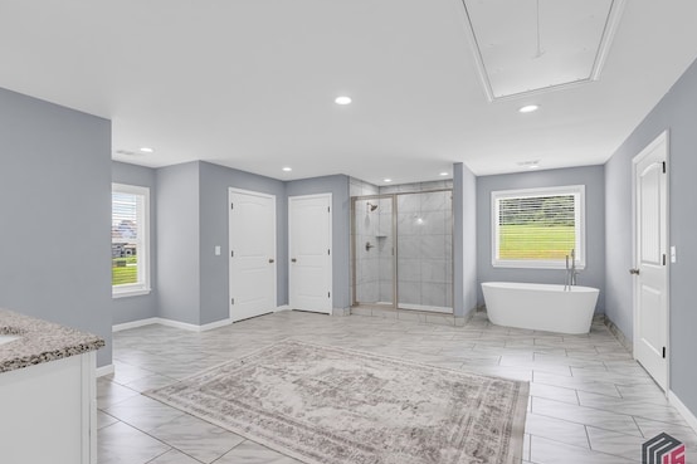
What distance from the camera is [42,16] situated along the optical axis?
6.31 ft

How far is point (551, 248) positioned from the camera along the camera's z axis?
5.91 meters

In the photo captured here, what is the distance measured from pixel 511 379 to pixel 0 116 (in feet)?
15.3

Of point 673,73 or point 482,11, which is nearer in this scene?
point 482,11

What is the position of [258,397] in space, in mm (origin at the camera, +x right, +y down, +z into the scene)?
(-703, 1297, 2794)

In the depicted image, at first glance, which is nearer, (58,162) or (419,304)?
(58,162)

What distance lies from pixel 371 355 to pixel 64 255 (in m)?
3.04

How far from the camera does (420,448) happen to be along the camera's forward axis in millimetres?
2117

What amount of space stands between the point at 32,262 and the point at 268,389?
216 cm

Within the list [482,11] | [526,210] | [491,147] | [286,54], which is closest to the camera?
[482,11]

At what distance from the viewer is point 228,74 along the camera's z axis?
2586 mm

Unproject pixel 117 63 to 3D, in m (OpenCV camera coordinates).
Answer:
(-1.53, -1.11, 2.41)

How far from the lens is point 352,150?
15.3 ft

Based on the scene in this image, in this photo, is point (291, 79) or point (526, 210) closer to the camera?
point (291, 79)

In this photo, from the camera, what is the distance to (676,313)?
2.73 m

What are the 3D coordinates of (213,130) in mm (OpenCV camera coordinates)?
(-1414, -1060, 3808)

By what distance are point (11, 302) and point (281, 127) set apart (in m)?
2.68

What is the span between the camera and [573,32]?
2.07 metres

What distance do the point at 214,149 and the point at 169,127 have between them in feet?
2.85

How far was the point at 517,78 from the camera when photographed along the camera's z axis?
8.75 ft

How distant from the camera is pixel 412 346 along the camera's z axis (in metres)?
4.30

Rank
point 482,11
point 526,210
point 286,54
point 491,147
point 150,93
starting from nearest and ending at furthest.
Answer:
point 482,11 → point 286,54 → point 150,93 → point 491,147 → point 526,210

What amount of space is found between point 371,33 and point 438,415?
2495 mm
